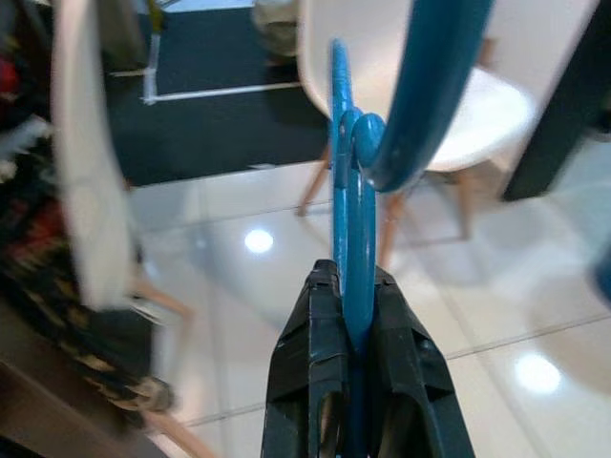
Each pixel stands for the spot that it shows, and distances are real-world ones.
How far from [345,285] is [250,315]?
2.918 feet

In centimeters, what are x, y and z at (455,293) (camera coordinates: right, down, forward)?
(37.8, 17.4, 97.5)

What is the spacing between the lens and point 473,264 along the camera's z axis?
103.1cm

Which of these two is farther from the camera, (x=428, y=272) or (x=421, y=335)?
(x=428, y=272)

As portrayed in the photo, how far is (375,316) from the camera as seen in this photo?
0.239 ft

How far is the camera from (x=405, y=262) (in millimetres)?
1031

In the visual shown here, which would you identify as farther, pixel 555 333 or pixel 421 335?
pixel 555 333

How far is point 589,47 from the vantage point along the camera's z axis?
93.5 centimetres

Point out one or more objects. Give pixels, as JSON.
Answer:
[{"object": "blue hanger", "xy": [345, 190]}]

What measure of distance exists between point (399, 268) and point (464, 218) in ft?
0.940

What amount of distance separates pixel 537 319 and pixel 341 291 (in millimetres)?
1039

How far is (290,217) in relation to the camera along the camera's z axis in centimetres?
113.0

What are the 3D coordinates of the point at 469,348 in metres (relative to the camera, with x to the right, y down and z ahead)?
(0.374, 0.285, 0.885)

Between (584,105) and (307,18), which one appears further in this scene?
(584,105)

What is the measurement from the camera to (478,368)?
0.857 m

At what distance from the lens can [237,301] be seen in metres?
0.956

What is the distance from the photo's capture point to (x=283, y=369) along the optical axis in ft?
0.226

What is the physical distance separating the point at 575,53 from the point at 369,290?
3.908 feet
